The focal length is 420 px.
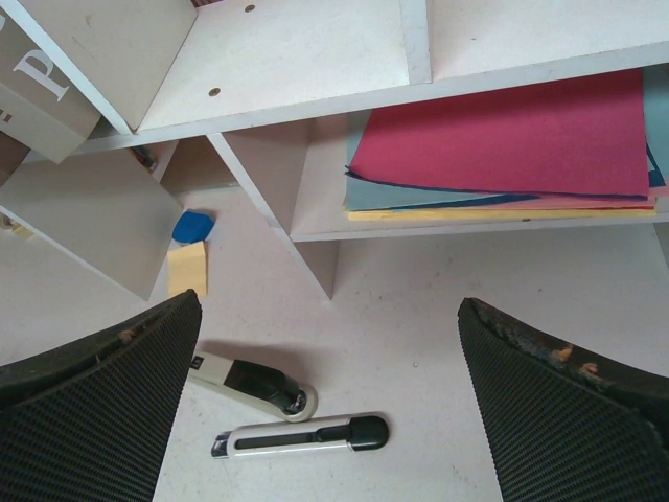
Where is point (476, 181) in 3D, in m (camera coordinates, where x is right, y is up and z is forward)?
(0.106, 0.055, 0.305)

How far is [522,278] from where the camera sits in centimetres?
39.5

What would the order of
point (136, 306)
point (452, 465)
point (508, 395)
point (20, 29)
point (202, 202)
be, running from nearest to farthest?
point (508, 395) → point (20, 29) → point (452, 465) → point (136, 306) → point (202, 202)

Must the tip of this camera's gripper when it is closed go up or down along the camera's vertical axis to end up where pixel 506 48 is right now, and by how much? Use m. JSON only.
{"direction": "up", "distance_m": 0.119}

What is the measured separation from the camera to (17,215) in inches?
14.66

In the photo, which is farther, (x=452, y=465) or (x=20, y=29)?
(x=452, y=465)

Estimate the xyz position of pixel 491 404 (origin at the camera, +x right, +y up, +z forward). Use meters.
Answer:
(0.046, -0.043, 0.120)

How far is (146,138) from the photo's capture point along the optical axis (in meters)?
0.265

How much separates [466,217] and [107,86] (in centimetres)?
24.9

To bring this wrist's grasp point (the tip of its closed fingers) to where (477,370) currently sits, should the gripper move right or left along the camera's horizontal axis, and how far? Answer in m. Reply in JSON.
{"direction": "right", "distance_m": 0.048}

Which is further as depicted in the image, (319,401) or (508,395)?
(319,401)

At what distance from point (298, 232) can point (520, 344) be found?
25.5cm

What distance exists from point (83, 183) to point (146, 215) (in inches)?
3.74

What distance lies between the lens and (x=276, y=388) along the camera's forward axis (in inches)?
13.60

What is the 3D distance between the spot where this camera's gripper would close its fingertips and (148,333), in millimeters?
62

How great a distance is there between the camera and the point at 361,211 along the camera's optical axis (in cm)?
32.3

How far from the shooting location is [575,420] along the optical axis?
0.259 feet

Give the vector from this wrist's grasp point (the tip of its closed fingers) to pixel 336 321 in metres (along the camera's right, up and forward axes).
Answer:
(0.004, -0.051, 0.280)

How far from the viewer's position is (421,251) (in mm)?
443

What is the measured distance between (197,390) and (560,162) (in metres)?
0.395

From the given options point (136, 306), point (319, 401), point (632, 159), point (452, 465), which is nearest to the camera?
point (632, 159)

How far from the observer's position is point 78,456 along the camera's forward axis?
0.263ft

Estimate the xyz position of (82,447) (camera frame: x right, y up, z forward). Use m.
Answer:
(-0.050, -0.038, 0.081)

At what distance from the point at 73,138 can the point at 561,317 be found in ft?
1.308

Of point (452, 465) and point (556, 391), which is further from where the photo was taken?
point (452, 465)

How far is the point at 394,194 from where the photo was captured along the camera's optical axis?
1.050 ft

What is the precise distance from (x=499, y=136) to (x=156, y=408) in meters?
0.305
